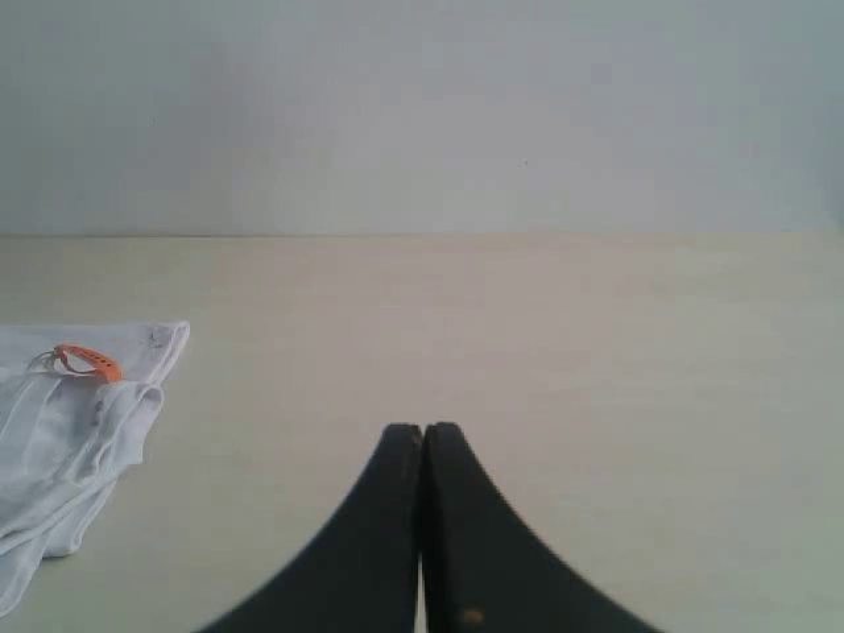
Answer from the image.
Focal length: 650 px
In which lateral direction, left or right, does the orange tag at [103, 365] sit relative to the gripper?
Should be left.

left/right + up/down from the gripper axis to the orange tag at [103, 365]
Go 0.208 m left and 0.127 m down.

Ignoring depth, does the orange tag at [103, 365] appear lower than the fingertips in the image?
No.

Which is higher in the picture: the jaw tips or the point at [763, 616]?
The jaw tips are higher in the picture.

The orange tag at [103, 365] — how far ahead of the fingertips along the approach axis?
Something like 0.294 m.

